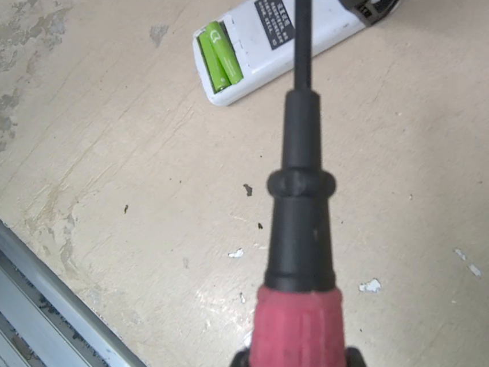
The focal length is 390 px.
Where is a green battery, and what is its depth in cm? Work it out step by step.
Pixel: (218, 79)
Opposite edges: (204, 31), (222, 89)
Size in the image = sqrt((222 - 204)**2 + (89 - 31)**2) = 61 px
True size ~ 4.0 cm
Distance from the camera = focal length * true size / size in the image = 390 * 4.0 / 61 = 25.6 cm
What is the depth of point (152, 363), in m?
0.234
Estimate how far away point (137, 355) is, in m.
0.238
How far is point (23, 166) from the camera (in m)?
0.307
